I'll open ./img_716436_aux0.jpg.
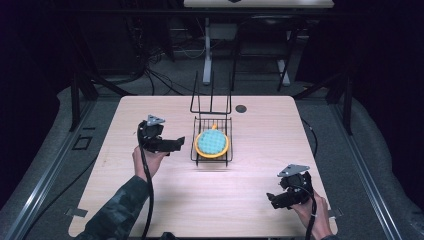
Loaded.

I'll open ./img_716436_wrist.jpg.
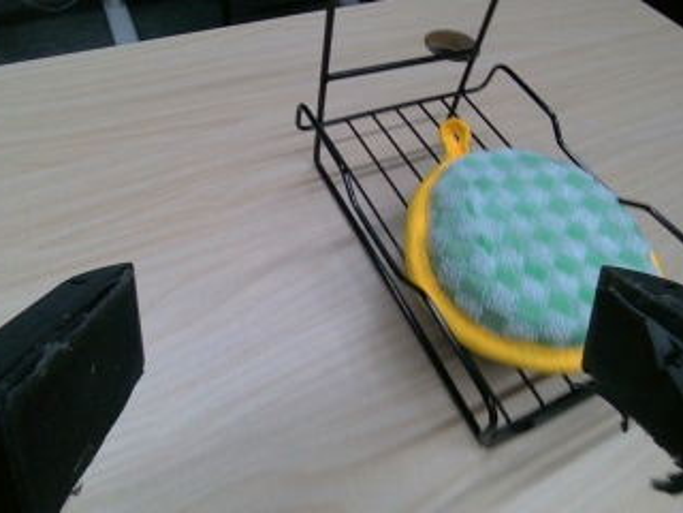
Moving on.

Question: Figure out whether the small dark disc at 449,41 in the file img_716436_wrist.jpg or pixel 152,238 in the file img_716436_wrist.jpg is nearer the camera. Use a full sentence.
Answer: Comparing pixel 152,238 in the file img_716436_wrist.jpg with the small dark disc at 449,41 in the file img_716436_wrist.jpg, the nearer to the camera is pixel 152,238 in the file img_716436_wrist.jpg.

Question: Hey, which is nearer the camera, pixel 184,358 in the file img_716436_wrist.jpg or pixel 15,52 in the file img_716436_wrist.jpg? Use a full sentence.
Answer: Of the two, pixel 184,358 in the file img_716436_wrist.jpg and pixel 15,52 in the file img_716436_wrist.jpg, the one nearest the camera is pixel 184,358 in the file img_716436_wrist.jpg.

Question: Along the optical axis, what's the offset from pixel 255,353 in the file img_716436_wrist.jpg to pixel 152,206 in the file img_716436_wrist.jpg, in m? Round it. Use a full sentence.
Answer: The distance from the camera to pixel 152,206 in the file img_716436_wrist.jpg exceeds that to pixel 255,353 in the file img_716436_wrist.jpg by 0.04 m.

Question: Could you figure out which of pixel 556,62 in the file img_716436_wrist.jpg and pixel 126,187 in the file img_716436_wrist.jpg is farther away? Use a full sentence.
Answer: Comparing how far pixel 556,62 in the file img_716436_wrist.jpg and pixel 126,187 in the file img_716436_wrist.jpg are from the camera, the farther is pixel 556,62 in the file img_716436_wrist.jpg.

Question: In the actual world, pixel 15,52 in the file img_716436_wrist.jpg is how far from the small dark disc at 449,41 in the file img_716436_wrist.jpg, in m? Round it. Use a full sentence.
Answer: The direct distance between pixel 15,52 in the file img_716436_wrist.jpg and the small dark disc at 449,41 in the file img_716436_wrist.jpg works out to 1.45 m.

